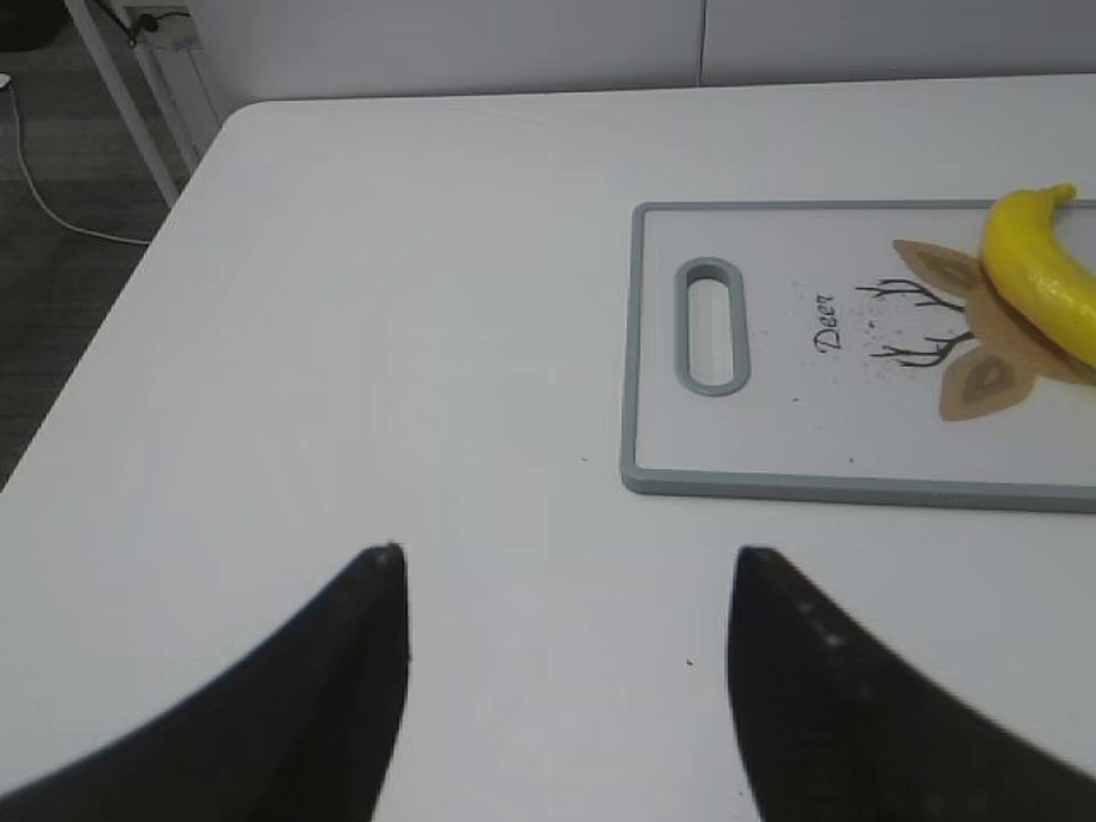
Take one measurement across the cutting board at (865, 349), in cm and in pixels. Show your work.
Real span ≈ 22.5 cm
Opposite edges: (627, 340), (1054, 357)
Span in the image = sqrt((1054 - 627)^2 + (357 - 340)^2) = 427 px
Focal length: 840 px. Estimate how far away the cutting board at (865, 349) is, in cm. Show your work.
Depth = focal length * real span / span in the image = 840 * 22.5 / 427 = 44.3 cm
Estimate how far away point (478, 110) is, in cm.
67.0
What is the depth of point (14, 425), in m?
1.43
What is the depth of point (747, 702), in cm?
11.0
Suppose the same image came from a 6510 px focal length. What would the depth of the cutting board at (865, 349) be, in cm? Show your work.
Depth = focal length * real span / span in the image = 6510 * 22.5 / 427 = 343.0 cm
